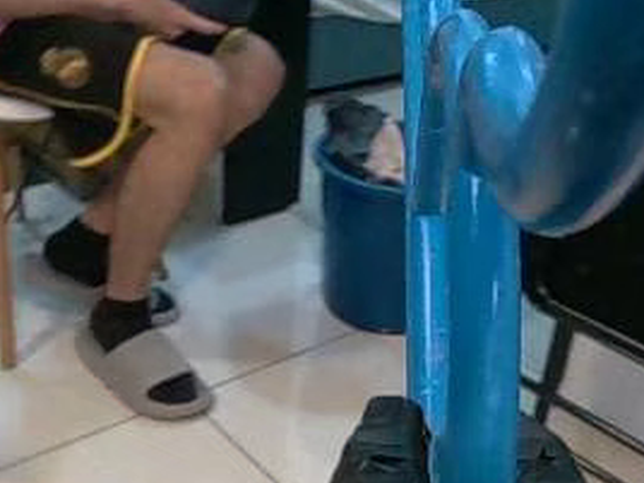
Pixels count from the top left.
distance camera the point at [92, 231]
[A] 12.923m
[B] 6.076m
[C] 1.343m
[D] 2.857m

[C]

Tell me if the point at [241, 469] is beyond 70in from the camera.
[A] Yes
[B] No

[B]

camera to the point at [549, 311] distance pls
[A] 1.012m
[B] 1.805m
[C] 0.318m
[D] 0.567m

[A]

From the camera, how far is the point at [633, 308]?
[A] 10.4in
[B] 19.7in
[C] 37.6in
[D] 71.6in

[C]

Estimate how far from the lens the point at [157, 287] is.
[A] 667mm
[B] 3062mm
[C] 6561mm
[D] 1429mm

[D]

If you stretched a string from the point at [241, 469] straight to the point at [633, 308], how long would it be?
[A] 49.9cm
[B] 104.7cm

[A]

